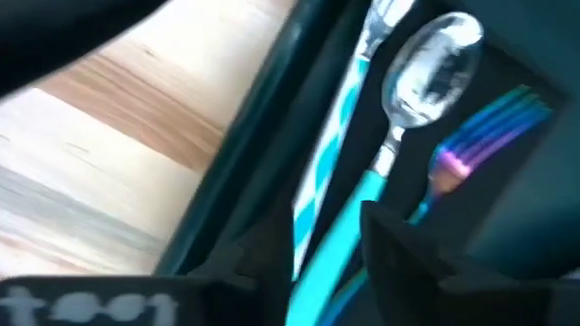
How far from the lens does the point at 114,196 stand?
0.173 meters

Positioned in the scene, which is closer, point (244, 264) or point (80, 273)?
point (244, 264)

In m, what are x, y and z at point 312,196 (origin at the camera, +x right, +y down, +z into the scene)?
(0.012, 0.017, 0.166)

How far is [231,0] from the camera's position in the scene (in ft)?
0.503

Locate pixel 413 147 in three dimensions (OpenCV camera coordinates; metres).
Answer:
(0.068, -0.008, 0.176)

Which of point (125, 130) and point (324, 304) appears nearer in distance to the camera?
point (125, 130)

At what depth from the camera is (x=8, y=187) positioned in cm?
16.7

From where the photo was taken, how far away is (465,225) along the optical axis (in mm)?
194

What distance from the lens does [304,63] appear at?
159mm

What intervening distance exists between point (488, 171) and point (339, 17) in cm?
12.2

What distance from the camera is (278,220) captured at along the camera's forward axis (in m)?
0.089

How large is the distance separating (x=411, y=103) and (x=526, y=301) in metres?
0.137

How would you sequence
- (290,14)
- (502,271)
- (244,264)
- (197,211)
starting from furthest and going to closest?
(502,271), (197,211), (290,14), (244,264)

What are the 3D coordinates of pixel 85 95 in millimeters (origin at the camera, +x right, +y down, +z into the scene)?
(-99, -33, 159)

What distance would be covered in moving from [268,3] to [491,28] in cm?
11.6

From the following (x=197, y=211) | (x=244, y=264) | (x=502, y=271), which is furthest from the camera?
(x=502, y=271)

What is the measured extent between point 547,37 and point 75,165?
25.7 centimetres

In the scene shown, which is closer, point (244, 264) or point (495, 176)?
point (244, 264)

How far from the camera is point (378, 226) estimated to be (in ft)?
0.274

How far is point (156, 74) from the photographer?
0.159m

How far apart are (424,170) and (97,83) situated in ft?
0.575

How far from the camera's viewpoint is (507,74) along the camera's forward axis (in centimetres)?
17.0

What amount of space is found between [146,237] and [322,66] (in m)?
0.131
